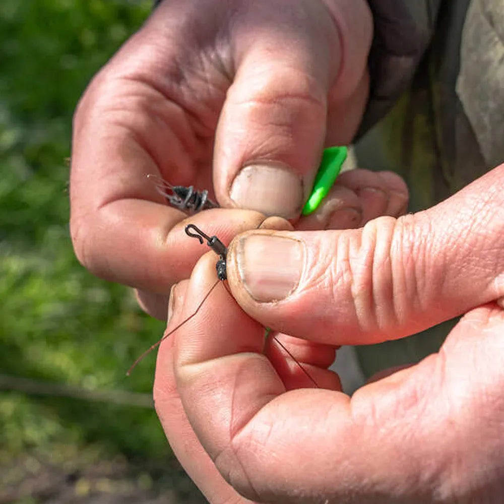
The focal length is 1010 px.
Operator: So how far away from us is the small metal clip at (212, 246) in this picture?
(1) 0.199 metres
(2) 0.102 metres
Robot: (1)
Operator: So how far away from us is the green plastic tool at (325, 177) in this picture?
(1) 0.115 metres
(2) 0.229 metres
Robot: (2)
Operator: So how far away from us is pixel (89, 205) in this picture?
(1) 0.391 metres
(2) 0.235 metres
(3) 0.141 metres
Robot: (2)
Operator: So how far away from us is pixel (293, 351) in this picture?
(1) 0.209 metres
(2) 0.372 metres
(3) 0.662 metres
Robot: (1)
